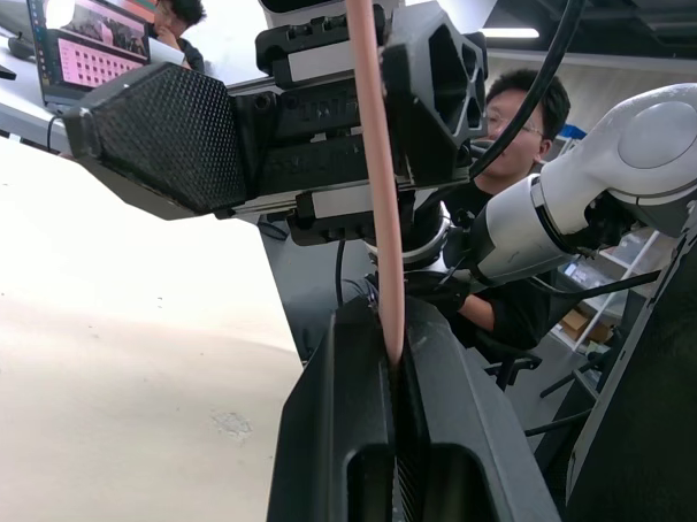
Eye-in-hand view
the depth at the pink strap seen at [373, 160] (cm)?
6 centimeters
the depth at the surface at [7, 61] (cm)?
94 centimeters
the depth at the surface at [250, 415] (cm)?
30 centimeters
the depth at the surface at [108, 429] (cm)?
24 centimeters
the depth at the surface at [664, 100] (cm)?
24 centimeters
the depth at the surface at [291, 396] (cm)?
7 centimeters
